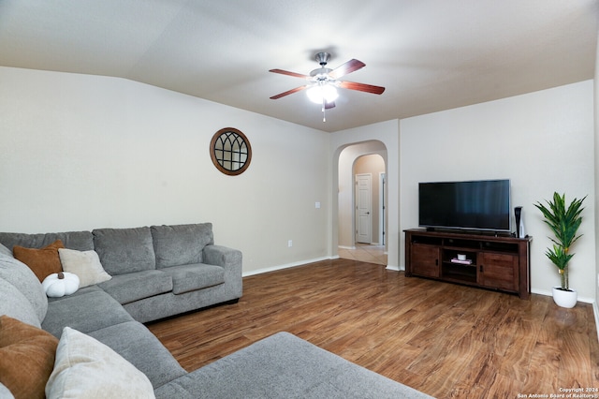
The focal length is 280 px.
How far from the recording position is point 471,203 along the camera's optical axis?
3.87 meters

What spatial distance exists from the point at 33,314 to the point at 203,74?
2588 millimetres

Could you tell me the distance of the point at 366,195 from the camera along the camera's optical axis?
7.96 meters

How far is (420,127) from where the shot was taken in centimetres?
462

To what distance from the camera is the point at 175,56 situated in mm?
2682

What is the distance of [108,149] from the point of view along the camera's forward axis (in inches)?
126

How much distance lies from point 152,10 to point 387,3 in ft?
5.38

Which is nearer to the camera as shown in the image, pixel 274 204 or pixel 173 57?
pixel 173 57

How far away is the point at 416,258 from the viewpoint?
423 centimetres

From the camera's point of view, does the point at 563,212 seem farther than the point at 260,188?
No

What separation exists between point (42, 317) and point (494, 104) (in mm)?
5159

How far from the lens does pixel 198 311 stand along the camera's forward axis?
2990 millimetres

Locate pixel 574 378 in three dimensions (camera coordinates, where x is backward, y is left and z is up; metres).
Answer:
(-1.83, -1.78, -1.16)

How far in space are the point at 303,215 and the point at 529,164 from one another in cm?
342

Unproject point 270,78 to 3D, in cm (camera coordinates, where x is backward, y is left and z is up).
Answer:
(-316, 32, 136)

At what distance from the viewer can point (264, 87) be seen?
3.44 meters

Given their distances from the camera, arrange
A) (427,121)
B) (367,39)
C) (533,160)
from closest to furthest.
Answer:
(367,39), (533,160), (427,121)

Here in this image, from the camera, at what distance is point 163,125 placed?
3.60m

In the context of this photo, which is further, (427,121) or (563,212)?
(427,121)

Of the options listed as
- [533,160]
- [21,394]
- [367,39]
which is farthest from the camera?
[533,160]

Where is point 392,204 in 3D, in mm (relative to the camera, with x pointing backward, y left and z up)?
(-4910, -1621, -90)

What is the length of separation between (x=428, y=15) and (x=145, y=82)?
10.1ft

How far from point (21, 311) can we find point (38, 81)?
267 centimetres
